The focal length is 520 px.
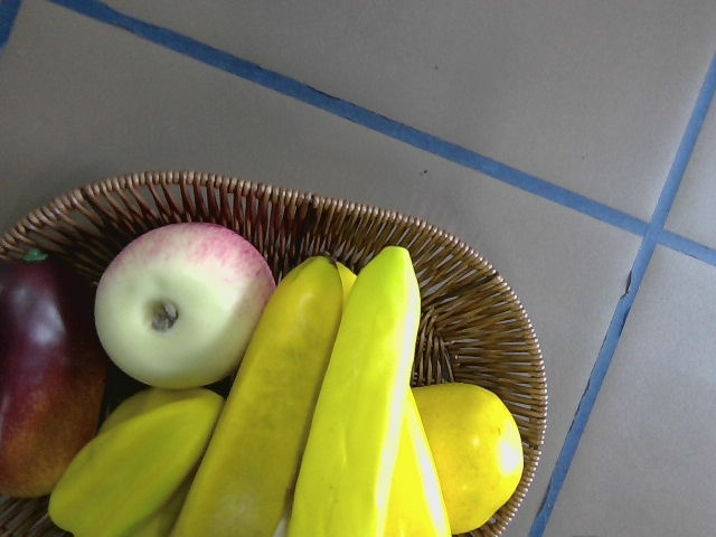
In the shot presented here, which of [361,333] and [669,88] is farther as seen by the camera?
[669,88]

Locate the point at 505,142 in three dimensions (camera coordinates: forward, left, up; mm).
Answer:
(317, -89, 76)

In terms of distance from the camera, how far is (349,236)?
28.3 centimetres

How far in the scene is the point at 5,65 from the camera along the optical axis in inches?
10.79

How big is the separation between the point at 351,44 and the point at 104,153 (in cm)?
15.2

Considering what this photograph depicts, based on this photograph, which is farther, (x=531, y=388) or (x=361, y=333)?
(x=531, y=388)

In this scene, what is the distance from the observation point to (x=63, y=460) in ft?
0.77

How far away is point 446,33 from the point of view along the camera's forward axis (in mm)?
306

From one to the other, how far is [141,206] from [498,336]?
0.20 metres

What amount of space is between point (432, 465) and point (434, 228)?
116 millimetres

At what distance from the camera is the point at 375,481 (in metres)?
0.19

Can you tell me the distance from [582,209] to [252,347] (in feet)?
0.74

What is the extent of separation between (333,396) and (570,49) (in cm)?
25.8

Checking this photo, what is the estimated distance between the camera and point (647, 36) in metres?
0.32

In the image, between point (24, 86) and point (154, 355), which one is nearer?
point (154, 355)

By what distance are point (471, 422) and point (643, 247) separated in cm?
17.9

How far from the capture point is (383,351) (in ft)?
0.66

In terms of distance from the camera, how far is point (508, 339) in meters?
0.29

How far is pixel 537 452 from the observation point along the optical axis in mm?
294

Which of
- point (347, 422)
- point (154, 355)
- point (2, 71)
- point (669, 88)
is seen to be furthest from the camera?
point (669, 88)

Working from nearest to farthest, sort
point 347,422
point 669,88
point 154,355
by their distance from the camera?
point 347,422
point 154,355
point 669,88

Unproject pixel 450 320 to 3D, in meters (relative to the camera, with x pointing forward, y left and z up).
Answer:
(0.311, -0.055, -0.032)

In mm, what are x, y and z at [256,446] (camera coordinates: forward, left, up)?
(207, 41, -72)
